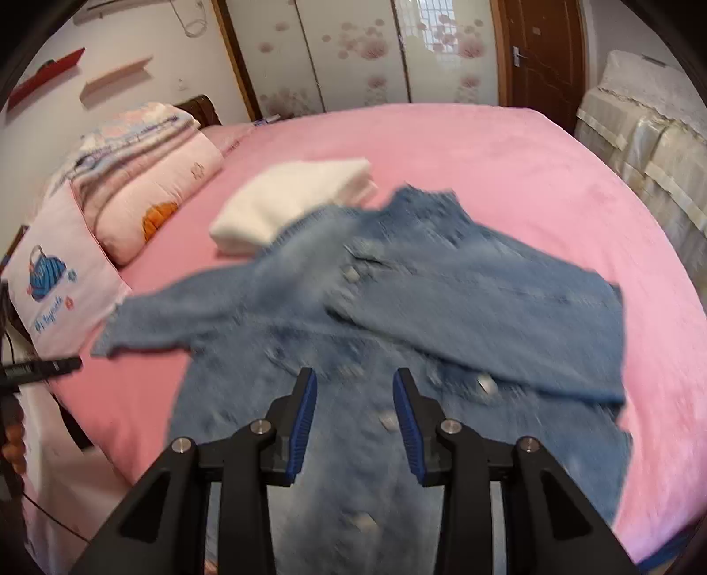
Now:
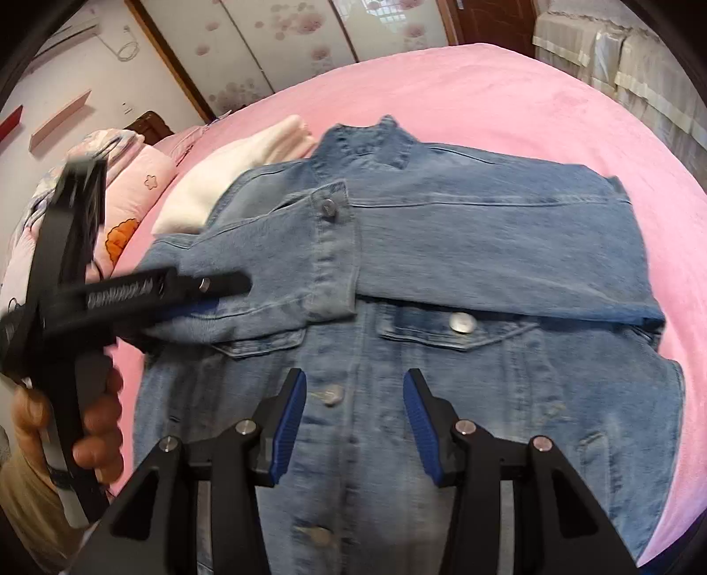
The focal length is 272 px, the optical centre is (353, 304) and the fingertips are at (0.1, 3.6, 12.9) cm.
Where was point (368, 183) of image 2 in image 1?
[428, 253]
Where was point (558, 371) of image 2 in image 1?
[544, 427]
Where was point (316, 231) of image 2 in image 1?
[388, 285]
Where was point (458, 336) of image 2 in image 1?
[484, 395]
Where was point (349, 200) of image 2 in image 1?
[412, 264]
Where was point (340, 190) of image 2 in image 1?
[408, 255]
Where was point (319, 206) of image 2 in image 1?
[391, 265]
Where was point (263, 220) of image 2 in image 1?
[337, 261]
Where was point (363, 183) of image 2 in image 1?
[424, 252]
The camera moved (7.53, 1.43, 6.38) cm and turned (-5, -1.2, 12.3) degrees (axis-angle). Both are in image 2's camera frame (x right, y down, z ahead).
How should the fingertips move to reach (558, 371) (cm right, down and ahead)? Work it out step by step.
Same point in image 1: (544, 427)
Lens distortion: too large to triangulate
Depth ≈ 13.5 cm
Right of the camera ≈ 13.2 cm
Down from the camera ≈ 4.3 cm
Offset = (right, down, depth) − fingertips = (13.2, 4.3, 13.5) − (0.1, 3.6, 12.9) = (13.1, 0.7, 0.6) cm
Between the fingers? no
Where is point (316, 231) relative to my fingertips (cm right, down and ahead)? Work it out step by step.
Same point in image 1: (388, 285)
Lens distortion: small
With the camera's turn undone = (388, 285) rotated by (5, 1.2, -12.3) degrees = (387, 253)
Parallax in x = 387 − 316 = 71 px
Pixels from centre = 387 − 353 = 34 px
Depth = (focal length × move right − pixels from centre × move ahead) ÷ parallax = (272 × 7.53 − 34 × 6.38) ÷ 71 = (2048.16 − 216.92) ÷ 71 = 1831.24 ÷ 71 = 25.8 cm
Right of the camera ≈ -3.6 cm
Down from the camera ≈ -7.2 cm
Offset = (right, down, depth) − fingertips = (-3.6, -7.2, 25.8) − (0.1, 3.6, 12.9) = (-3.7, -10.8, 12.9) cm
Between the fingers? no
